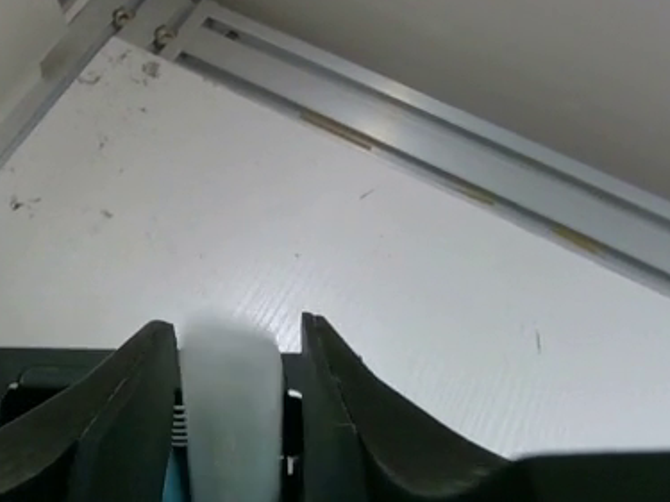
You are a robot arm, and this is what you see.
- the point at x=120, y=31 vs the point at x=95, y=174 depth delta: 57 millimetres
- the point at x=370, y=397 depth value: 99 millimetres
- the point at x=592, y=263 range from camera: 348 millimetres
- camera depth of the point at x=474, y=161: 382 millimetres
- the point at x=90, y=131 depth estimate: 355 millimetres
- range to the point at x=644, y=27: 321 millimetres
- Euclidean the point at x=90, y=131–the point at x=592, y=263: 257 millimetres
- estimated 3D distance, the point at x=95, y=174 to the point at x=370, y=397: 281 millimetres
